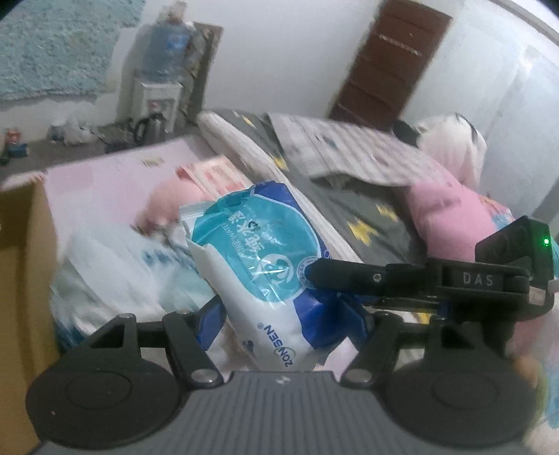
How far does the wipes pack at (252, 266) sit from the pink bed sheet at (115, 168) in m?
=> About 0.51 m.
distance camera the wipes pack at (252, 266)
(in m)
=> About 0.14 m.
Calculate the distance from point (98, 59) to point (204, 21). (in m)
=> About 0.73 m.
Along the viewing direction, how far away is the pink bed sheet at (115, 168) in m?
=> About 0.47 m.
